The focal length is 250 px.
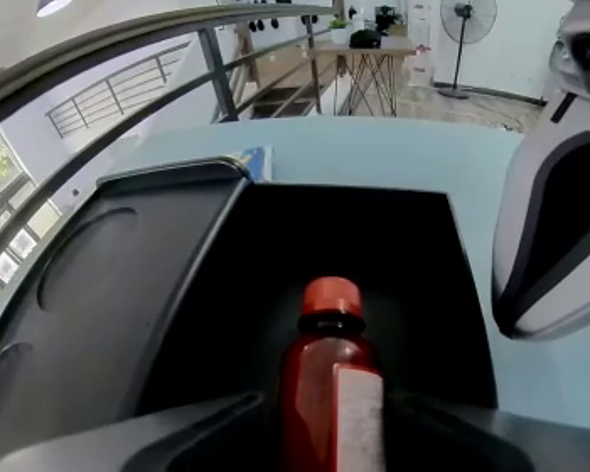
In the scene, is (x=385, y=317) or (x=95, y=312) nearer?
(x=95, y=312)

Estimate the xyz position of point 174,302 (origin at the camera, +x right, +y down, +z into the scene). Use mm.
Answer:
(-50, 26, 98)

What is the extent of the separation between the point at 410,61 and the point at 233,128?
4.007 m

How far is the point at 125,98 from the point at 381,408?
20.149 feet

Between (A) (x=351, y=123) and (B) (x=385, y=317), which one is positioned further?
(A) (x=351, y=123)

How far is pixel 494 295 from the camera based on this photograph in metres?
0.093

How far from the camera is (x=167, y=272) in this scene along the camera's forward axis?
0.111 meters

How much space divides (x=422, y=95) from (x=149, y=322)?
388.9 cm

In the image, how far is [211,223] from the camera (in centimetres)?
13.1

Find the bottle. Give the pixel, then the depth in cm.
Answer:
(332, 423), 6.9 cm

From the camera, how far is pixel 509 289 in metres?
0.085

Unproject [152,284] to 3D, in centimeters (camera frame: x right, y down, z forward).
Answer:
(-6.5, 2.0, 10.8)

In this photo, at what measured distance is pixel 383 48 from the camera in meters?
1.272

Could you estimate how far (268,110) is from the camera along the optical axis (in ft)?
10.631

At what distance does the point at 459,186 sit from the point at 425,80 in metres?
4.103

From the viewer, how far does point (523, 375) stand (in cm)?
10.1

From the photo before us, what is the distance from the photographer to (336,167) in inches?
11.38

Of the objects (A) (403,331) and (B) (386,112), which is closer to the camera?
(A) (403,331)
